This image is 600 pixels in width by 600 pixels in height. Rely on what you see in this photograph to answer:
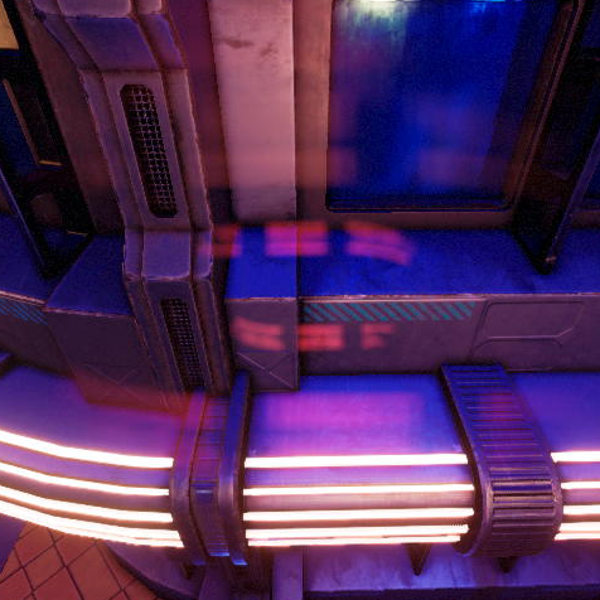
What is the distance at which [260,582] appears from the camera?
4.59 metres

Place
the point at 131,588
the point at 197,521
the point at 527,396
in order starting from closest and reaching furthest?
the point at 197,521 < the point at 527,396 < the point at 131,588

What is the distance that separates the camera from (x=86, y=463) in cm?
225

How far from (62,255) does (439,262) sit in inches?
90.2

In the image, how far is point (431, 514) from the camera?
6.98ft

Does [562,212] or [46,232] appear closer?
[562,212]

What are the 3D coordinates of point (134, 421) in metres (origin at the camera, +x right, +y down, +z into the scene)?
(-0.99, 0.72, 2.45)

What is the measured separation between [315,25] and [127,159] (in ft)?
3.72

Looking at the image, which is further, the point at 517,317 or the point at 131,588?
the point at 131,588

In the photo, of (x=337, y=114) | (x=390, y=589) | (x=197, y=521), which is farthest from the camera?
(x=390, y=589)

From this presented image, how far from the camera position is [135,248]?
1.89 metres

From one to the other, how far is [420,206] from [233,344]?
149 cm

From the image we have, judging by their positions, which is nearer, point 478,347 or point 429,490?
point 429,490

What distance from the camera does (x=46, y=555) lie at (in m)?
6.19

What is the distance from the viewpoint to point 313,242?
8.44 feet

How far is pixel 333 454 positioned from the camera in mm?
2254

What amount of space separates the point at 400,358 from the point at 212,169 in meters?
1.63

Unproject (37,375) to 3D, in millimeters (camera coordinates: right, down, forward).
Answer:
(-1759, 499, 2756)

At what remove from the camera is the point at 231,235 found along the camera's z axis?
7.81ft

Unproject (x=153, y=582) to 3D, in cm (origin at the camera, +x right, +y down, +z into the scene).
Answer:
(-190, 367, 534)

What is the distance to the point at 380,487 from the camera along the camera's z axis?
2.13 m

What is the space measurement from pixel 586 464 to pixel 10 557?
7.69 m

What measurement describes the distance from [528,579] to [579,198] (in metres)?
5.41
